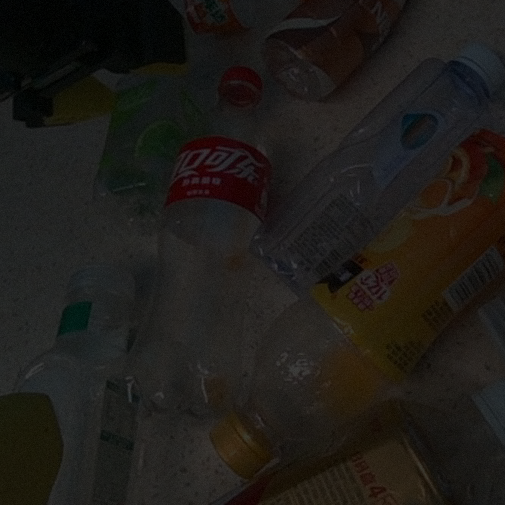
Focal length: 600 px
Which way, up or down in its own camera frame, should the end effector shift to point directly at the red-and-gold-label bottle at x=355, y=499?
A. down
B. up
A
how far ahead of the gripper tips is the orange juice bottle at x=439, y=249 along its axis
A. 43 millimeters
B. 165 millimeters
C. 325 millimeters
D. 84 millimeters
B
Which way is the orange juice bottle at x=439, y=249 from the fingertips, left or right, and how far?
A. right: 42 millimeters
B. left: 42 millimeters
A
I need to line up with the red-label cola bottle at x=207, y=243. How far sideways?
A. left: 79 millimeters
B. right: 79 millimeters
A
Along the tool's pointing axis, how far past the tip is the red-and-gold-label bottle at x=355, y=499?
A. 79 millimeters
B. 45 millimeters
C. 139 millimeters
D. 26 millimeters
A
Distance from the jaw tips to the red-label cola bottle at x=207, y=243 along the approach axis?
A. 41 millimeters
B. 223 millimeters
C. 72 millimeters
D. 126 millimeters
B
